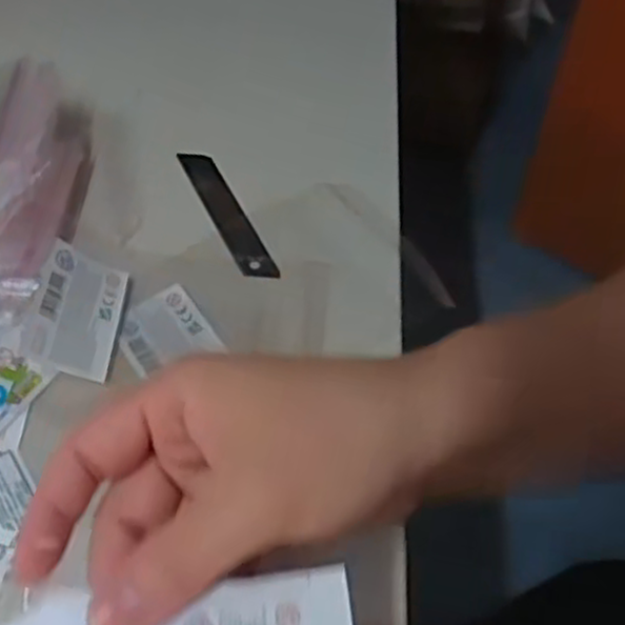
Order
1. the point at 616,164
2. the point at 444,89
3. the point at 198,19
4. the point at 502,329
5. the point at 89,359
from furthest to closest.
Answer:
1. the point at 616,164
2. the point at 444,89
3. the point at 198,19
4. the point at 89,359
5. the point at 502,329

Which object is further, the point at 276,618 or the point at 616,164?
the point at 616,164

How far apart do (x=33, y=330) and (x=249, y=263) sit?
0.110 meters

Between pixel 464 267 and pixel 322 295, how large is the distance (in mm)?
1170

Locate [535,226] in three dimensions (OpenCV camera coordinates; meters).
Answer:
(0.400, -0.159, 1.482)

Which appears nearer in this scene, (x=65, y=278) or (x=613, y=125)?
(x=65, y=278)

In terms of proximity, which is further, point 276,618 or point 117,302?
point 117,302

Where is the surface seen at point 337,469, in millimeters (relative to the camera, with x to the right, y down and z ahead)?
(7, 45, 242)

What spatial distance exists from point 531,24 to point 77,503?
60.76 inches

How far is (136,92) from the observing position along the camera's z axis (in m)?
0.708

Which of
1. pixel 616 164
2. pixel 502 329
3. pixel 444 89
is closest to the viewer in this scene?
pixel 502 329

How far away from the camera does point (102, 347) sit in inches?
13.86

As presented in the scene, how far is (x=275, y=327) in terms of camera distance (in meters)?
0.369

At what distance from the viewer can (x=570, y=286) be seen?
1.528 m

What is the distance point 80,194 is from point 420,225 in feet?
3.685

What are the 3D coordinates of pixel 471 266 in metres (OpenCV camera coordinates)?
(0.293, -0.089, 1.514)

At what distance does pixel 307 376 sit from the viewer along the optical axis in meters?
0.260

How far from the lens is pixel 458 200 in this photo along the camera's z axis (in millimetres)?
1449

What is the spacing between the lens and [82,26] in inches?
26.15

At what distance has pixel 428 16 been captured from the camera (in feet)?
3.681

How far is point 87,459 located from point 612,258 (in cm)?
140.3

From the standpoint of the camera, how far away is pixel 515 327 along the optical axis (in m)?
0.306

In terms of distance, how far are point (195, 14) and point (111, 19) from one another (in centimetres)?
9.0
